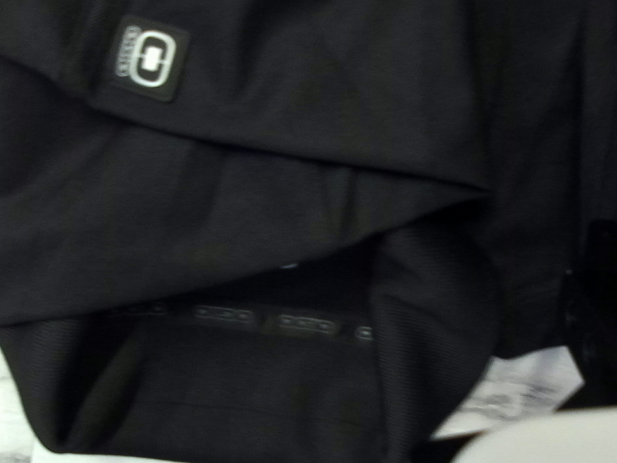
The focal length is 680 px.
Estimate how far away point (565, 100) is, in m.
0.243
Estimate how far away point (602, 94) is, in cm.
23.0
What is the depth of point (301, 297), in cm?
25.7
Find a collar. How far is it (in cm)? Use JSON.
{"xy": [228, 388], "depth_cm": 26.0}
